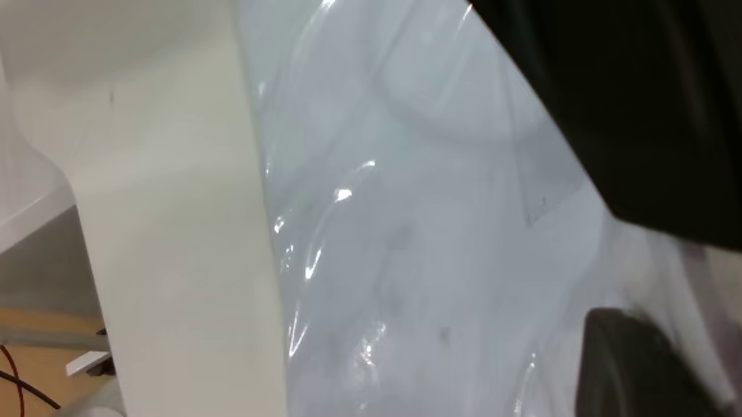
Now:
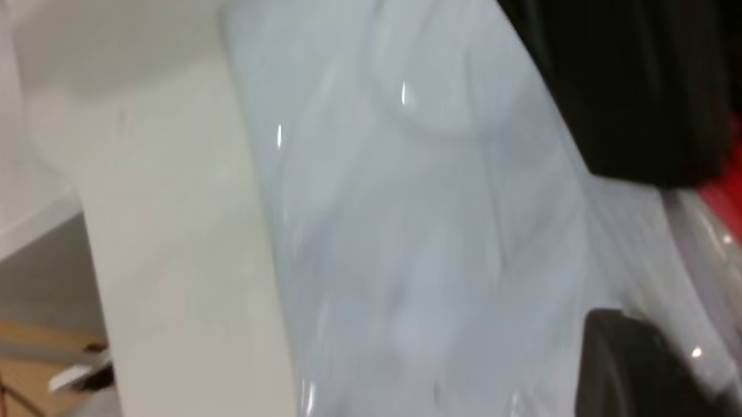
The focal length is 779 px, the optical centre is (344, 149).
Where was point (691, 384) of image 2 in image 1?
on the gripper
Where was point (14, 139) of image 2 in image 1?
[12, 126]
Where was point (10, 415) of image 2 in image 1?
[29, 401]
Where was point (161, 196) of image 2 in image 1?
[153, 185]
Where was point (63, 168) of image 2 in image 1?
[52, 159]
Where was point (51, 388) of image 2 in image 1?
[69, 373]
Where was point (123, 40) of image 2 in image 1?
[107, 21]
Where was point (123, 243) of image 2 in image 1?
[117, 235]
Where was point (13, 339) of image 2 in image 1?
[26, 326]
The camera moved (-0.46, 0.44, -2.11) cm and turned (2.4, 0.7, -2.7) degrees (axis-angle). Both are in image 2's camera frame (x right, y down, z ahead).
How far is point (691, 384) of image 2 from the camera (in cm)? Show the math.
In image 1: it moves with the camera, so can't triangulate
Estimated depth ≈ 9.4 cm
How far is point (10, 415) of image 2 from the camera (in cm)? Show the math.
In image 1: (29, 401)
Lens distortion: small
With the camera's turn undone = (29, 401) rotated by (-2.4, -0.7, 2.7) degrees = (1, 423)
Shift in x = 1 - 10 = -9 px, too small to triangulate
Estimated depth ≈ 107.0 cm
